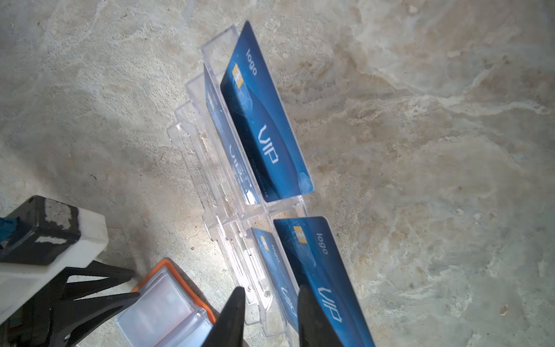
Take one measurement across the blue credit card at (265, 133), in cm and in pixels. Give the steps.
Physical size ≈ 8.5 cm
Endpoints: (233, 52), (290, 196)
Size in the image = √((290 - 233)² + (196 - 52)²) = 155 px
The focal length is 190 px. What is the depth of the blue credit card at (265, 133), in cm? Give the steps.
Distance from the camera = focal length · physical size / size in the image = 190 · 8.5 / 155 = 10.4 cm
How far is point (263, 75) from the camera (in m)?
0.097
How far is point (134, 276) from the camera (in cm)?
24.1
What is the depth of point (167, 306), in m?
0.225
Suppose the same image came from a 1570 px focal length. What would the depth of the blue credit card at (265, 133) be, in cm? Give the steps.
Distance from the camera = focal length · physical size / size in the image = 1570 · 8.5 / 155 = 86.1 cm
